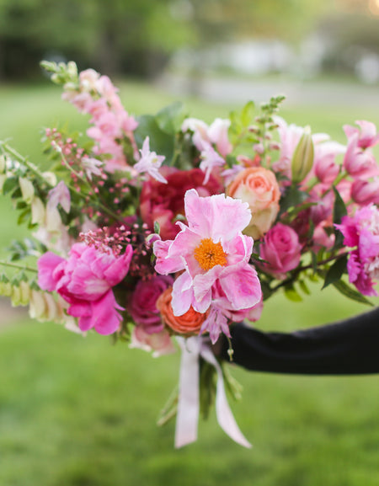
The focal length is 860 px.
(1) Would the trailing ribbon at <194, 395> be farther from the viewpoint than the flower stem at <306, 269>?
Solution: yes
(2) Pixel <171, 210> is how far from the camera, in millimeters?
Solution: 1173
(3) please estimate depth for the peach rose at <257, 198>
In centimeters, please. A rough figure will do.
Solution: 110
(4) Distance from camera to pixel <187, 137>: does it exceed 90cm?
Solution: yes
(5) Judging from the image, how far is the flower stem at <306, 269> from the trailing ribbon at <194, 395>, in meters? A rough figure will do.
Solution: 0.33
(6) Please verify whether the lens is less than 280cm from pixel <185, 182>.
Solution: yes
